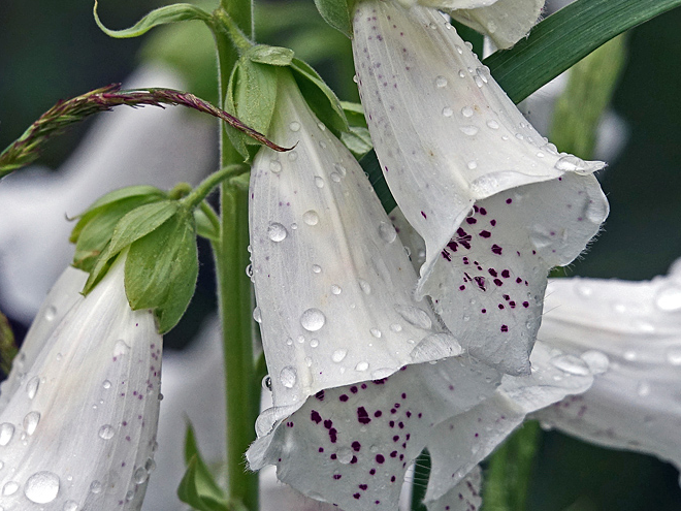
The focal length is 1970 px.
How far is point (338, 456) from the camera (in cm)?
22.0
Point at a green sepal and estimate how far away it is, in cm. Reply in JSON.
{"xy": [163, 267], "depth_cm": 22.8}
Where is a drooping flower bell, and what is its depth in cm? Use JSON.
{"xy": [341, 327], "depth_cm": 21.9}
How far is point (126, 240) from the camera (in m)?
0.229
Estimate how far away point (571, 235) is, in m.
0.220
